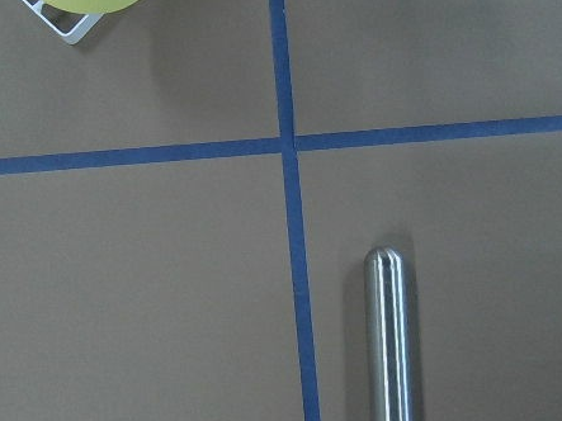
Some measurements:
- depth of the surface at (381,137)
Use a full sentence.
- From the viewpoint of this photo, the surface at (381,137) is 37.9 cm away.
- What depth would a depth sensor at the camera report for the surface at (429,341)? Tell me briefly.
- The depth of the surface at (429,341) is 37.0 cm.
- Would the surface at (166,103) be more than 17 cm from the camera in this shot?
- Yes.
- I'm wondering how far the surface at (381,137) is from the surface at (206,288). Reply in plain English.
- Straight-line distance, the surface at (206,288) to the surface at (381,137): 14.6 cm.
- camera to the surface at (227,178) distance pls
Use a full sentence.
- The image puts the surface at (227,178) at a depth of 37.0 cm.
